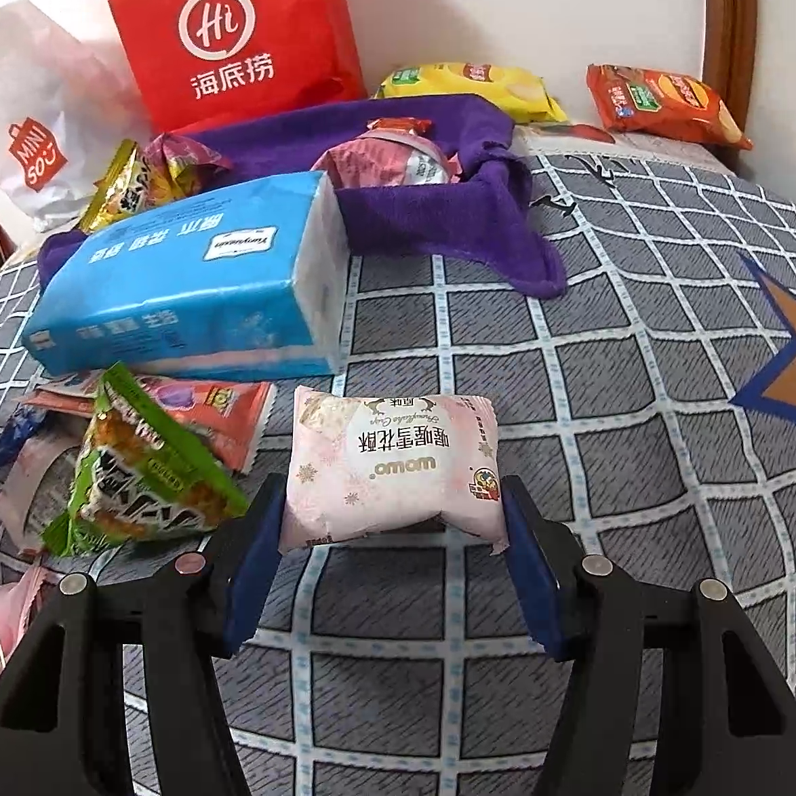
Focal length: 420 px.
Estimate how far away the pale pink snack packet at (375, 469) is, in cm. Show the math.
Real size ≈ 5.5 cm
Opposite edges: (289, 469), (497, 469)
Size in pixels = 497 − 289 = 208 px
Depth = focal length × real size / size in pixels = 420 × 5.5 / 208 = 11.1 cm
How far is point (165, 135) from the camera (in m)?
0.261
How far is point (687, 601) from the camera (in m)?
0.061
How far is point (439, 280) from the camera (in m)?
0.198
